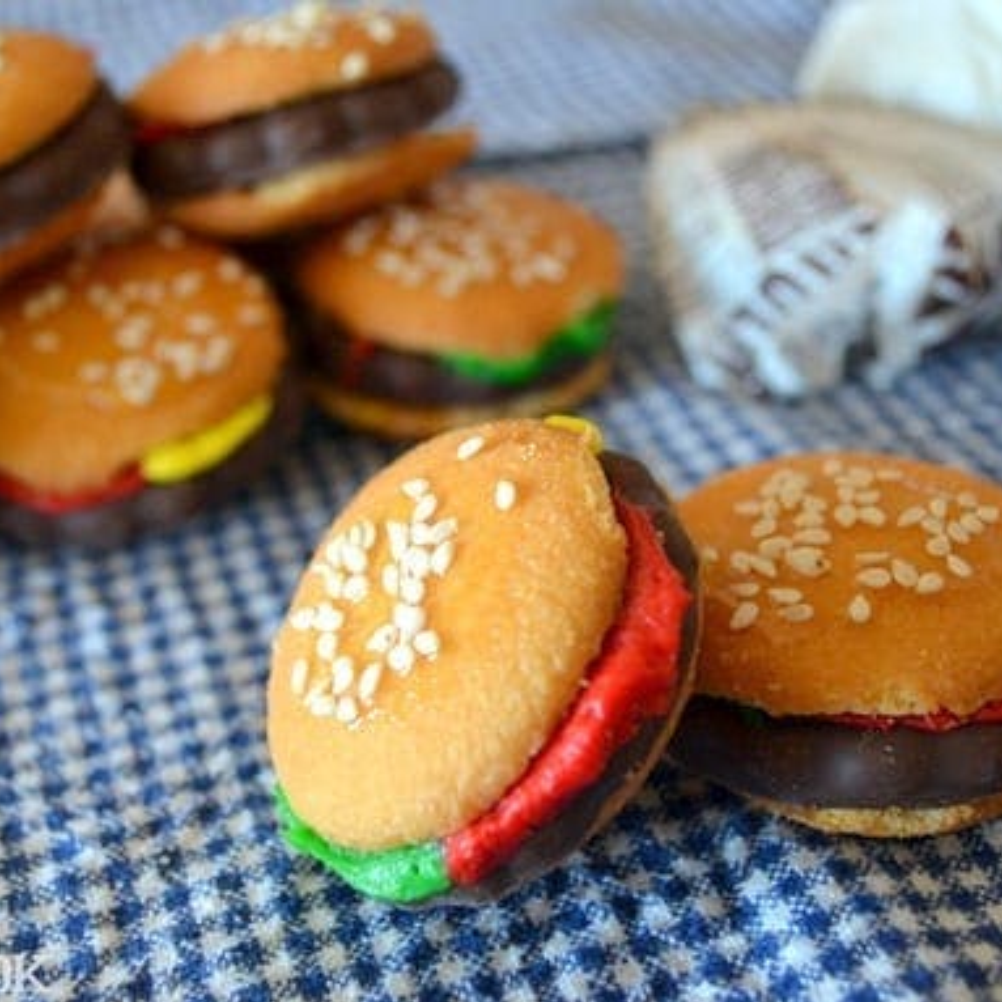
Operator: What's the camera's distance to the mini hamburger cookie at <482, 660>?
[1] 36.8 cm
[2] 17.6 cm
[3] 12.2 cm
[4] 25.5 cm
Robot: [2] 17.6 cm
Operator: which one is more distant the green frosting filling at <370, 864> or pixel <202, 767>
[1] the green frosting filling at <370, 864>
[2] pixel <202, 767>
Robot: [2] pixel <202, 767>
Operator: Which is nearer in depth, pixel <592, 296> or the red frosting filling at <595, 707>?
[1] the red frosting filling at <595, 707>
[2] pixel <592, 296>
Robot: [1] the red frosting filling at <595, 707>
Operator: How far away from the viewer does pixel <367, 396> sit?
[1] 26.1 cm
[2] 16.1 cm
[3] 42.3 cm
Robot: [1] 26.1 cm
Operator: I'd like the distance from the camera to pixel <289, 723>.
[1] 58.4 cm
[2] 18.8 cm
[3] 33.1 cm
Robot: [2] 18.8 cm
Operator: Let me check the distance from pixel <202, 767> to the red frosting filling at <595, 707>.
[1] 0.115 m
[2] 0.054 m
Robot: [2] 0.054 m
